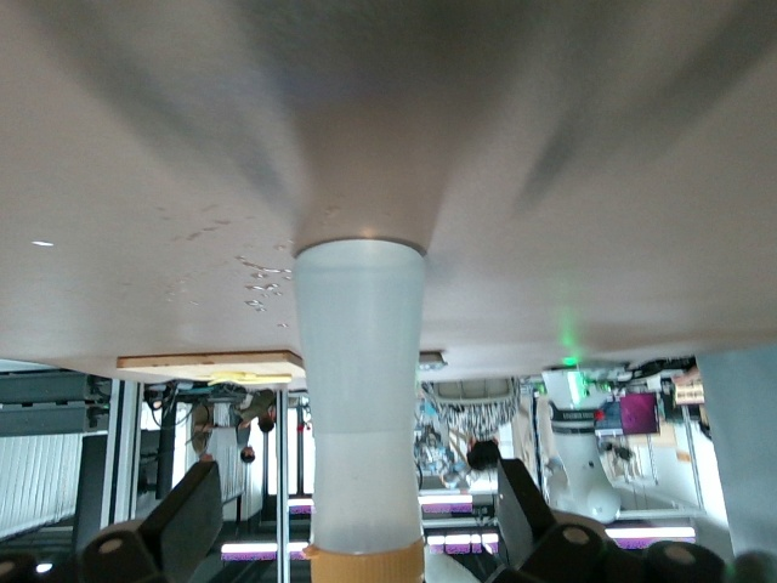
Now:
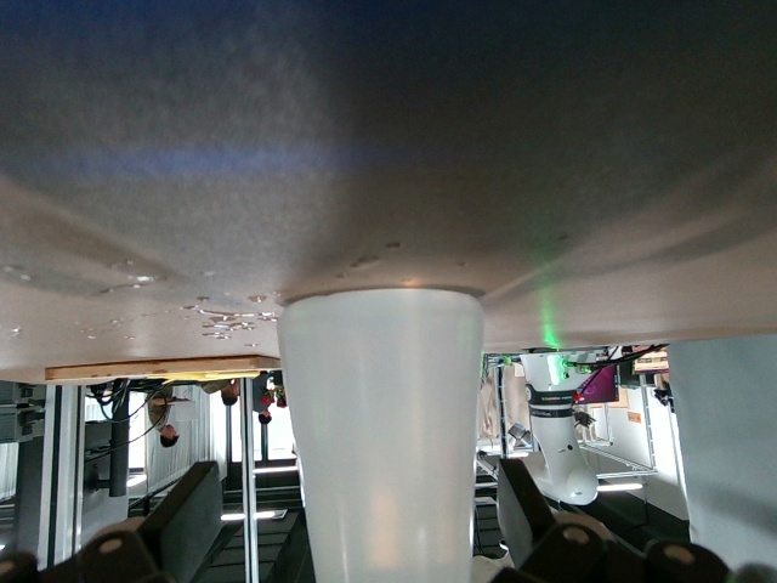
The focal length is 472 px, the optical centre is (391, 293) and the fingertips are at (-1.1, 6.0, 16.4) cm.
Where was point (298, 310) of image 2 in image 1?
[301, 261]
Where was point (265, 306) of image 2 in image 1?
[285, 259]
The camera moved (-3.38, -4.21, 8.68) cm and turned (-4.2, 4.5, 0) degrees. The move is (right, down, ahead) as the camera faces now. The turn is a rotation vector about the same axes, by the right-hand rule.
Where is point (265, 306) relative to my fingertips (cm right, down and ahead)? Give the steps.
Match in image 1: (285, 259)
Lens distortion: small
Corrected for the turn = (285, 259) rotated by (4.2, -4.5, 0) degrees = (244, 223)
Parallax in y = 223 - 306 = -83 px
Pixels from centre = 223 - 293 = -70 px
Depth = (focal length * move down - pixels from centre * move ahead) / parallax = (472 * (-4.21) - (-70) * 8.68) / (-83) = (-1987.12 - (-607.6)) / (-83) = -1379.52 / (-83) = 16.6 cm
Right of the camera = (x - centre x) * depth / focal length = (265 - 391) * 16.6 / 472 = -4.4 cm
Down from the camera = (y - centre y) * depth / focal length = (306 - 293) * 16.6 / 472 = 0.5 cm
From the fingertips = (right, down, depth) - fingertips = (-4.4, 0.5, 16.6) - (-1.1, 6.0, 16.4) = (-3.3, -5.5, 0.2) cm
Between the fingers? no
